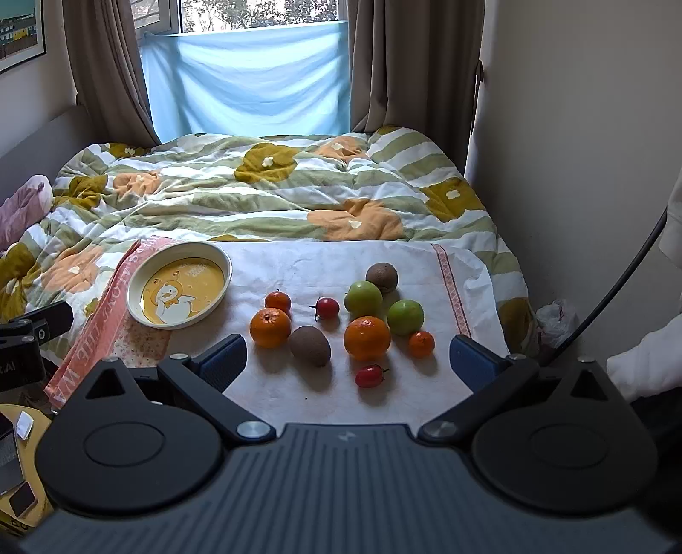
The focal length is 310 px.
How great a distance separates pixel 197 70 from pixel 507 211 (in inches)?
66.23

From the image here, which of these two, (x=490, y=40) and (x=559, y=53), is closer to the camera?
(x=559, y=53)

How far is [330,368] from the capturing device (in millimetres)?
414

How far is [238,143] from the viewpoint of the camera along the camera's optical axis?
125.2cm

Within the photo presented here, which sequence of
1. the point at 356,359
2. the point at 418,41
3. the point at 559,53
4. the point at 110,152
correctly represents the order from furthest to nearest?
1. the point at 110,152
2. the point at 418,41
3. the point at 559,53
4. the point at 356,359

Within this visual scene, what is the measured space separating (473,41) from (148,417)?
5.333 ft

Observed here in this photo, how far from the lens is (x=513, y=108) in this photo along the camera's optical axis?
1.030 metres

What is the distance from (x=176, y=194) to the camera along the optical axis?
1.046 meters

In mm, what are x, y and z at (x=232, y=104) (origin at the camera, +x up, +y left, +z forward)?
(860, 613, 1501)

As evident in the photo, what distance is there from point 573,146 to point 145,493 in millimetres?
1074

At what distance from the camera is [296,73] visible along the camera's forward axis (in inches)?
56.27

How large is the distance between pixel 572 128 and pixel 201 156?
1.442m

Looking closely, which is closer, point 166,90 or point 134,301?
point 134,301

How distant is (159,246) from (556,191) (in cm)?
112.8

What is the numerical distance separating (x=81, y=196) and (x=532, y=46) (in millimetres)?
1846

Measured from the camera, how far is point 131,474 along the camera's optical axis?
0.118ft

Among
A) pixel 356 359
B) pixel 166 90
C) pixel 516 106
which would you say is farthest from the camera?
pixel 166 90

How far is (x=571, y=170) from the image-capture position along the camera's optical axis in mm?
755

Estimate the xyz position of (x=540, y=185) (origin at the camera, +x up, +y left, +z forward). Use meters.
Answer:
(0.267, -0.681, 0.935)

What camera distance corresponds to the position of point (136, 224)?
38.08 inches

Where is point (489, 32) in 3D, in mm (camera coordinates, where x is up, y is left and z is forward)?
(1061, -666, 1067)

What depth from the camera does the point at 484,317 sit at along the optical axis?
444 millimetres

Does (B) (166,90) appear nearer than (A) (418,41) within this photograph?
No
